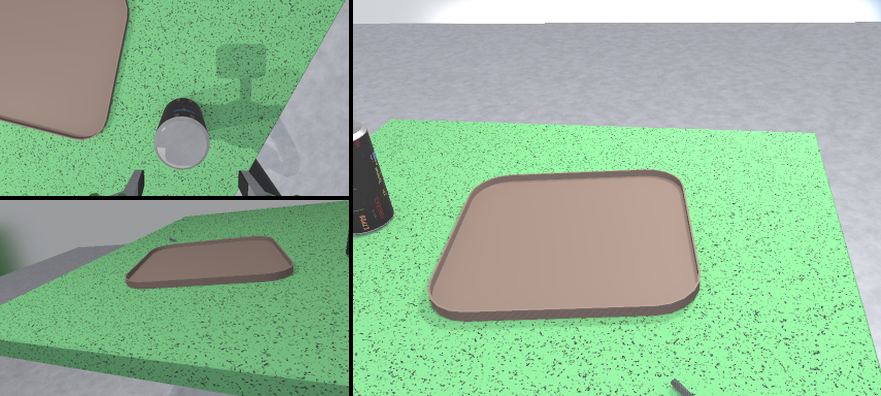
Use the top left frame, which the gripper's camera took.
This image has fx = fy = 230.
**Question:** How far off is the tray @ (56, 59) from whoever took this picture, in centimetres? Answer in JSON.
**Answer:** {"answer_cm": 37.5}

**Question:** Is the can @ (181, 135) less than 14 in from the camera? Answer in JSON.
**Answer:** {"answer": true}

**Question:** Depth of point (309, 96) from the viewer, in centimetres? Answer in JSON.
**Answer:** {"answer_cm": 126.2}

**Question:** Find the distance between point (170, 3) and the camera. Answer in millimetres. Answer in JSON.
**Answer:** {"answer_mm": 355}

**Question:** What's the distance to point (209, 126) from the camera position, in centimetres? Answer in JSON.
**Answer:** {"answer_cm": 38.9}

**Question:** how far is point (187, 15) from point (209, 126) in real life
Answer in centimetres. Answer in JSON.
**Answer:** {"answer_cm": 18.4}

